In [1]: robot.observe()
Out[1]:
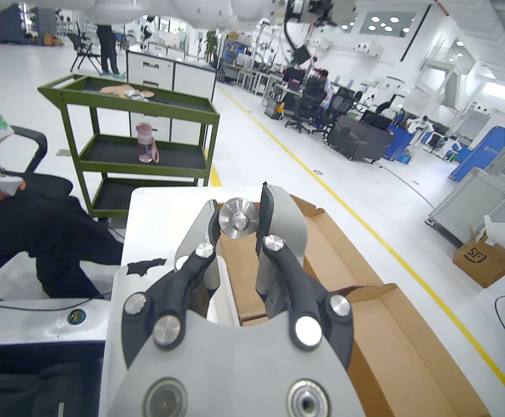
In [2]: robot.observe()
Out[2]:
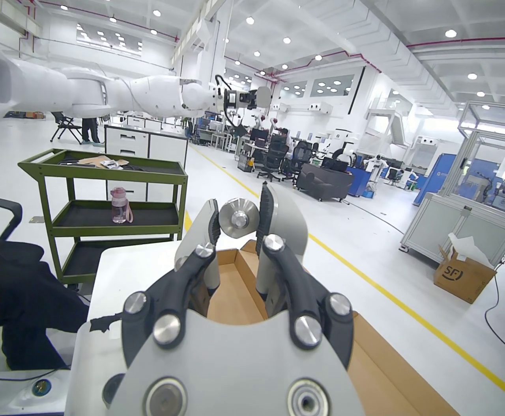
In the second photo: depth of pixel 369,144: 228.1 inches
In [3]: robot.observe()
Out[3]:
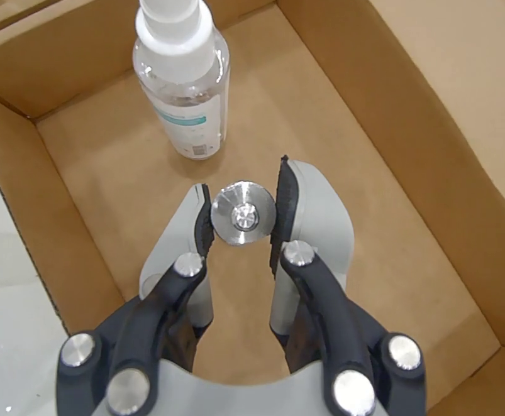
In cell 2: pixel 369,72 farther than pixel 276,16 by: 47.4 inches
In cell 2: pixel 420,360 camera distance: 38.9 inches
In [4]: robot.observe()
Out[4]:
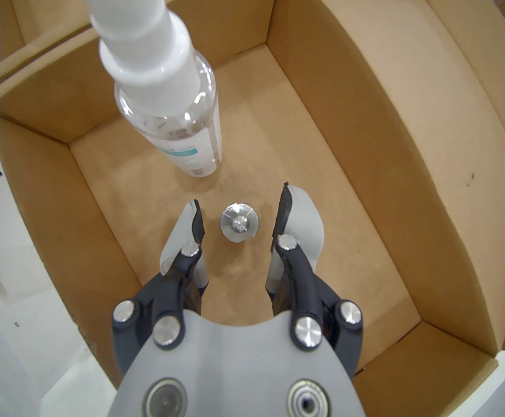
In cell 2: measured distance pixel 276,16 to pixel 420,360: 213.7 inches
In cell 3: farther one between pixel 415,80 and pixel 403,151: pixel 403,151
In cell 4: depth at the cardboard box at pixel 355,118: 5.3 inches
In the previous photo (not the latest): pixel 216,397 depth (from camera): 2.3 inches
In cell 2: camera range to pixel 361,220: 115.4 inches
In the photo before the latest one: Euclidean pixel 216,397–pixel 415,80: 6.9 inches
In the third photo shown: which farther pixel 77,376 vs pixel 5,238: pixel 5,238
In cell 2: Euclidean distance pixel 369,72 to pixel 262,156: 153.2 inches
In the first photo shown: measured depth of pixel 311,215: 28.3 inches
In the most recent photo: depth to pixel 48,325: 5.9 inches
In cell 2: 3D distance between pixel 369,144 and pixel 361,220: 161.1 inches
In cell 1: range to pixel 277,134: 128.4 inches
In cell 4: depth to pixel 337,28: 4.3 inches
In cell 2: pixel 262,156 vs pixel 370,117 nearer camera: pixel 262,156
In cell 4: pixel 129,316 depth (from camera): 2.5 inches
